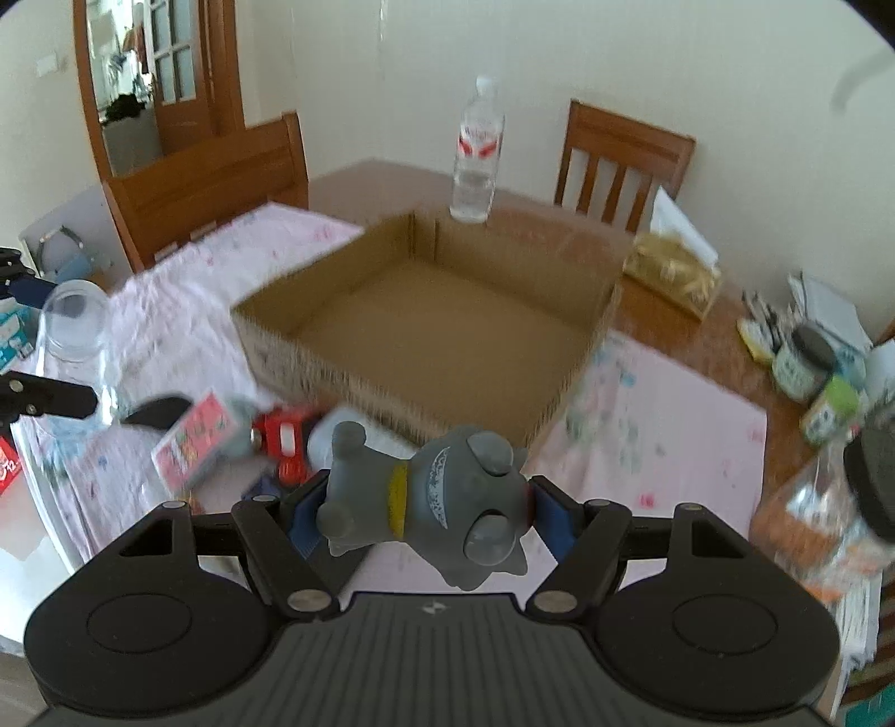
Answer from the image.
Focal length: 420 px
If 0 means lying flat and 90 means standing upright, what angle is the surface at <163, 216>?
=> 77°
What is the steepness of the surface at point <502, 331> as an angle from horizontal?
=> 0°
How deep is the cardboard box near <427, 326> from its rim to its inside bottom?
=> 7 centimetres
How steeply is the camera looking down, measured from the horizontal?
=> 45°
